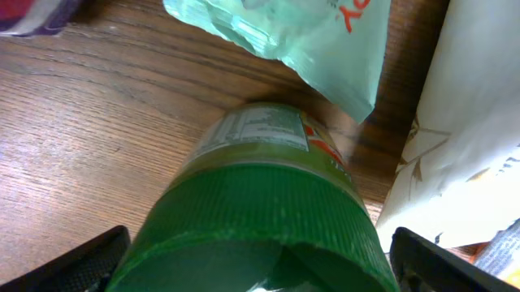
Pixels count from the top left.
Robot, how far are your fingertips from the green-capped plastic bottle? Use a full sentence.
The distance separating the green-capped plastic bottle from the fingertips is 49 millimetres.
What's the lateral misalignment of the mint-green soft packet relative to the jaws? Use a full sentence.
To be in line with the mint-green soft packet, the fingertips should slide 18 millimetres right.
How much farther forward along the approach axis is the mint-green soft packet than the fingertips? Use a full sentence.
For the fingertips to be even with the mint-green soft packet, the arm must advance 9 millimetres.
